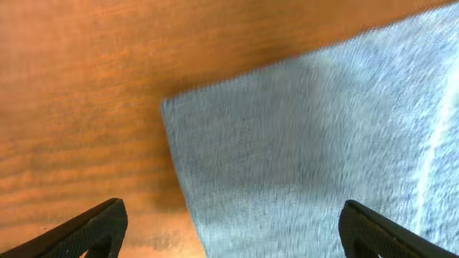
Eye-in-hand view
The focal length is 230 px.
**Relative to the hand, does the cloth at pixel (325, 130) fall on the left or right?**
right

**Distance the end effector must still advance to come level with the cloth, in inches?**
2.5 inches

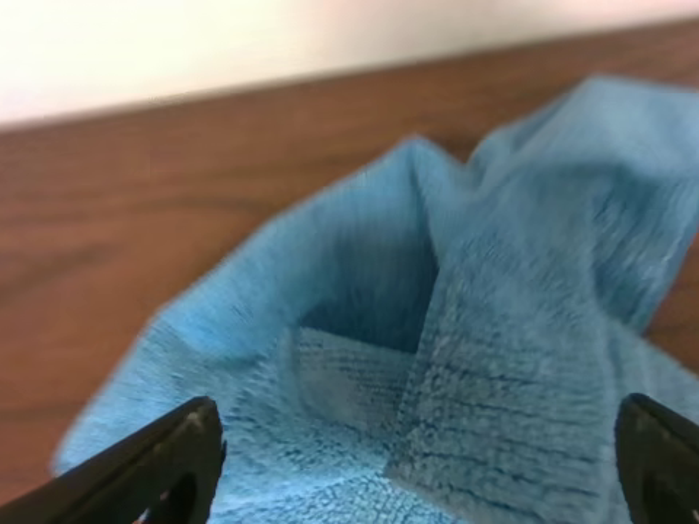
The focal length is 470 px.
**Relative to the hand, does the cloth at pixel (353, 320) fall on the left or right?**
left

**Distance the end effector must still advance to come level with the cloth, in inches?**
2.9 inches

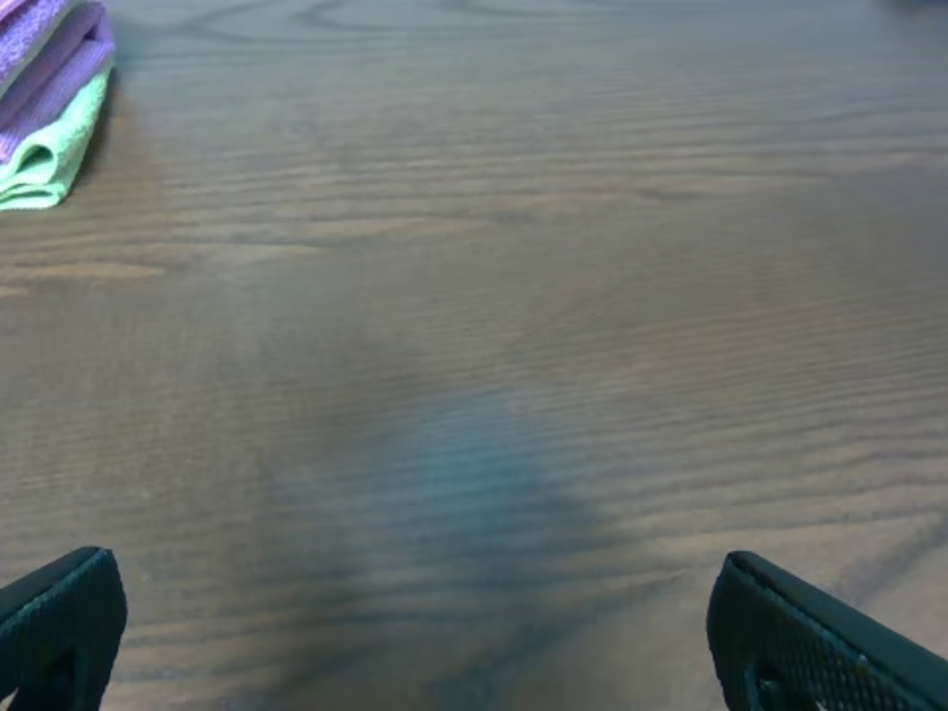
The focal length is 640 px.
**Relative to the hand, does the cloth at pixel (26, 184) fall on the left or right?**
left

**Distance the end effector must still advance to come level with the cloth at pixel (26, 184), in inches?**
9.7 inches

